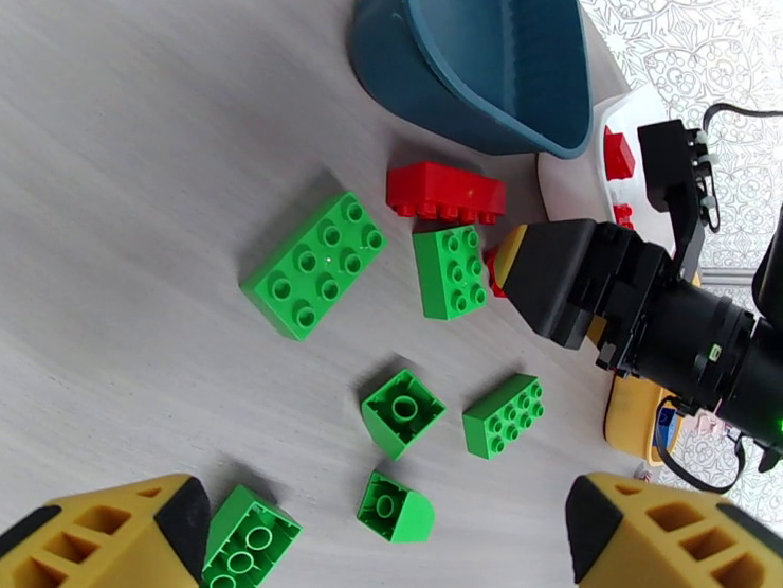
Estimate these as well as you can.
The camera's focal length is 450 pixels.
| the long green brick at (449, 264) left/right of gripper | Right |
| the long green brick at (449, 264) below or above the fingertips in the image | Above |
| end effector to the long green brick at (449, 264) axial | 16.1 centimeters |
